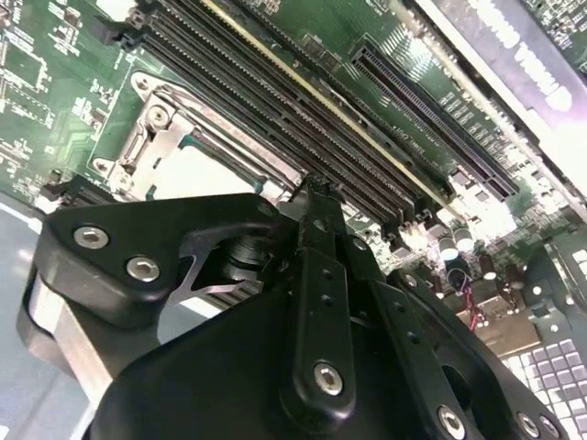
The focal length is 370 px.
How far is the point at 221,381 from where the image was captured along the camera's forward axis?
0.198ft

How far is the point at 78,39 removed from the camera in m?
0.14

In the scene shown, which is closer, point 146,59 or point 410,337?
point 410,337

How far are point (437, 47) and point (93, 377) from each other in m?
0.09

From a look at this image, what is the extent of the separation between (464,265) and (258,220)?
5.18 inches

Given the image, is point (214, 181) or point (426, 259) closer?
point (214, 181)

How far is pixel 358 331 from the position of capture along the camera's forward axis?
0.289 ft

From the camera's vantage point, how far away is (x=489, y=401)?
84 millimetres

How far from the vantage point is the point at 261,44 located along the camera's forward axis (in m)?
0.10

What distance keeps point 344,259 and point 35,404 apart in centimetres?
16.4

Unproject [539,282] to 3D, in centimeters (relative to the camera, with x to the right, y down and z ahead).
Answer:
(12.3, 3.2, 17.8)

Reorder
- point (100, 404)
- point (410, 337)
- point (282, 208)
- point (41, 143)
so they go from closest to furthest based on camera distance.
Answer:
point (100, 404), point (410, 337), point (282, 208), point (41, 143)

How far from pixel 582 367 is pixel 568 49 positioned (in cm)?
12.8

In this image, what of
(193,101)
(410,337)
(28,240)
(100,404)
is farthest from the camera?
(28,240)

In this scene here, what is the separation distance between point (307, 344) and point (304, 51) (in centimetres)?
10.8

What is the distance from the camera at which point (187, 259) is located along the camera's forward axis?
0.09 m

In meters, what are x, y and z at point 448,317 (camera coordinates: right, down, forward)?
(0.046, 0.029, 0.105)

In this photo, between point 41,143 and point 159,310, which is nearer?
point 159,310

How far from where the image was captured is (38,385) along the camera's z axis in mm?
172

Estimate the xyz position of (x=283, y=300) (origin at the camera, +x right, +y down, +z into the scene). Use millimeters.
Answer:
(-2, 19, 85)

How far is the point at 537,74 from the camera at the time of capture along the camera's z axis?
0.06 m

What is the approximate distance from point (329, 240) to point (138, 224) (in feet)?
0.19

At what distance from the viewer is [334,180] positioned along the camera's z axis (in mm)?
165
